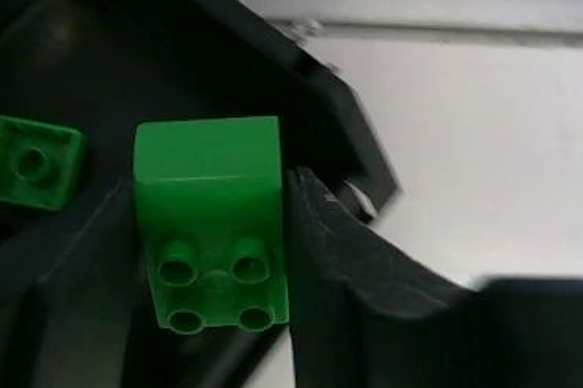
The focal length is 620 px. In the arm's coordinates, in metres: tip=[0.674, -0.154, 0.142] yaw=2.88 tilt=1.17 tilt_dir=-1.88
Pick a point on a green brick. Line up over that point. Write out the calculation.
Green brick: pixel (205, 173)
Going straight down, the gripper lands at: (210, 178)
Error right in the image ≈ -0.002 m
Error up in the image ≈ -0.003 m
Image right, in the arm's axes = (cos(yaw), sin(yaw)) = (cos(2.88), sin(2.88)) = (-0.966, 0.259)
Image up, in the arm's axes = (-sin(yaw), cos(yaw)) = (-0.259, -0.966)
Move = error right × image right + error up × image up = -0.002 × (-0.966, 0.259) + (-0.003) × (-0.259, -0.966) = (0.003, 0.002) m
Target = tip + move = (0.674, -0.154) + (0.003, 0.002) = (0.677, -0.152) m
Distance to move = √(0.003² + 0.002²) = 0.004 m
Lined up to begin with (within 0.02 m)? 0.004 < 0.02, so yes
